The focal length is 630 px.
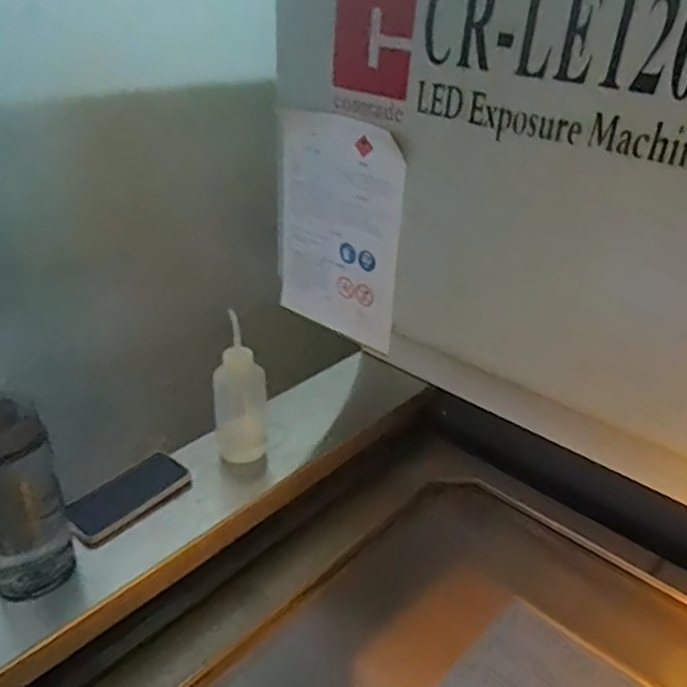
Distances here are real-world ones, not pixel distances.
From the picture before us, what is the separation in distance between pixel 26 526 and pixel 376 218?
0.539 m

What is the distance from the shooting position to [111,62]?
1.087 m

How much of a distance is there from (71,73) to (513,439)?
0.946 meters

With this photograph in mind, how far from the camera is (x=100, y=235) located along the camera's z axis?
1.223 m

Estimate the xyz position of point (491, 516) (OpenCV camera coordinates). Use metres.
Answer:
(0.236, 0.276, 1.004)

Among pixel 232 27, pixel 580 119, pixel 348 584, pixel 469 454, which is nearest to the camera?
pixel 580 119

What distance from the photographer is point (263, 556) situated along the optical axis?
2.914 feet

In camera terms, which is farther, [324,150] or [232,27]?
[232,27]

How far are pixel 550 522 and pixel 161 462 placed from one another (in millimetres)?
602

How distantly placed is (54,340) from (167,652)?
73.3 cm

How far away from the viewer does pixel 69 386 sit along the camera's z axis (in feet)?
4.420

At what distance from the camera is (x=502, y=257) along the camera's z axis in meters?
0.673

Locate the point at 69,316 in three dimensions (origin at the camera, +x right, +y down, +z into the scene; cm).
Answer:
(-56.1, -5.5, 128.6)

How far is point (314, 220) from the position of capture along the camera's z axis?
0.847 meters

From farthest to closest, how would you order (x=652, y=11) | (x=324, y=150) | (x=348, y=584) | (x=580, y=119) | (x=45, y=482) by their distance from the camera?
(x=348, y=584) > (x=324, y=150) > (x=45, y=482) > (x=580, y=119) > (x=652, y=11)

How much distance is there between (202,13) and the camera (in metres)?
1.170

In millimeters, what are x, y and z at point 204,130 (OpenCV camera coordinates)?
(-277, -425, 1254)

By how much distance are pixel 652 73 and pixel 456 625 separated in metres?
0.785

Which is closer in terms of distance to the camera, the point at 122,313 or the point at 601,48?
the point at 601,48

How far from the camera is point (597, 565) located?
0.952 m

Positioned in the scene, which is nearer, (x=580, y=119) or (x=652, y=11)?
(x=652, y=11)

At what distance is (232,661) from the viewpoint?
74.9 centimetres

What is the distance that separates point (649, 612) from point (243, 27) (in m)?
1.248
